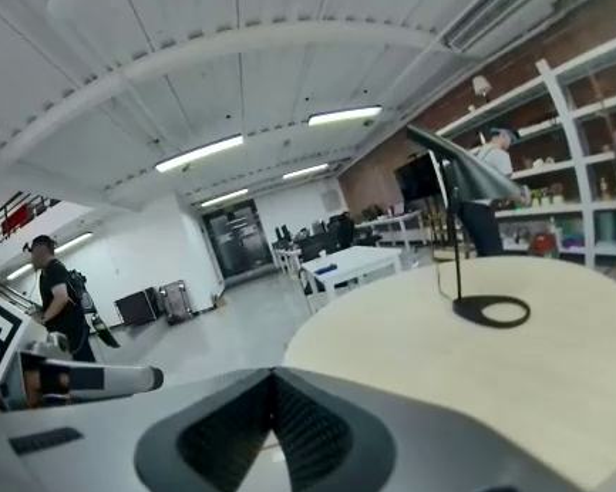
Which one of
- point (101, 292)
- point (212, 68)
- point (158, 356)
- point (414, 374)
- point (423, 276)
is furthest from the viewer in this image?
point (101, 292)

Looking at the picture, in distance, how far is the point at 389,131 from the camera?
176.51 inches

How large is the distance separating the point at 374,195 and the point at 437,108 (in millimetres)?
2436

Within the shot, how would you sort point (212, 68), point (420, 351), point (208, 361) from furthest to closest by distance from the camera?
point (208, 361), point (212, 68), point (420, 351)

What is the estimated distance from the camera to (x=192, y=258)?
157.61 inches

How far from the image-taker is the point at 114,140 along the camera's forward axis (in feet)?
5.973

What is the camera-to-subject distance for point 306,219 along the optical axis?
5.131 meters

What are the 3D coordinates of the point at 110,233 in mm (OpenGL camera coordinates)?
(-4251, 356, -3465)

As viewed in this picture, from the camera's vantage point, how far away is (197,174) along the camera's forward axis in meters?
3.784

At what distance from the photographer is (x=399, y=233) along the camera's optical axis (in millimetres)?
5189

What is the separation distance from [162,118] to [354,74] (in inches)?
100.79

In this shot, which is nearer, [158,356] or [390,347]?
[390,347]

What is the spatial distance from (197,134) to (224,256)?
2.696 metres

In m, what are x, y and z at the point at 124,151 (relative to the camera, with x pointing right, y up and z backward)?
(-2.393, 1.346, -2.124)

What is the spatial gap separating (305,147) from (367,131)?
1.533m

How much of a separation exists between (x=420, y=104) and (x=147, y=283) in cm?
653.5

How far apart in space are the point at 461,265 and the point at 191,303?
4588 mm

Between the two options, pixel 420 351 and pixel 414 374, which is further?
pixel 420 351

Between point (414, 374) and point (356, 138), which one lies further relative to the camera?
point (356, 138)

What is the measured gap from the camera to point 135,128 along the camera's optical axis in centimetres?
187.5

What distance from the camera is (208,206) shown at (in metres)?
4.525

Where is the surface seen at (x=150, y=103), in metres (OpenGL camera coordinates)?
(-1.587, 1.565, -1.662)

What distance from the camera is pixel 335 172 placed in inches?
211.28
